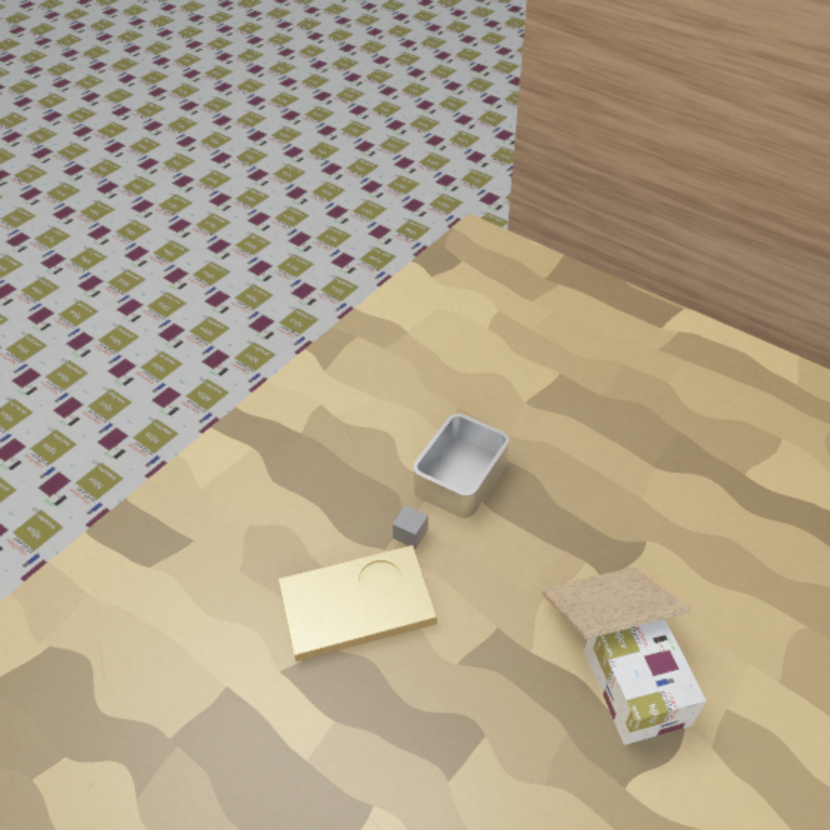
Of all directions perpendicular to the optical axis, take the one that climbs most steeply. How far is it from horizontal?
42°
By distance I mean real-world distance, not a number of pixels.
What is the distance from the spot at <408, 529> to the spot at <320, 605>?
3.6 inches
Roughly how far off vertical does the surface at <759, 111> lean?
0°
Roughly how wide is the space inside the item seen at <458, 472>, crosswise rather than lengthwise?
2.1 inches
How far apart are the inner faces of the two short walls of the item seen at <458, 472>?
2.8 inches
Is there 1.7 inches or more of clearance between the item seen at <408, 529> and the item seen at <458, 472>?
no
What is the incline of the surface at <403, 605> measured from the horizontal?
0°
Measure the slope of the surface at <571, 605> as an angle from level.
39°
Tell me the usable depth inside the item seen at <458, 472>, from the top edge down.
1.1 inches
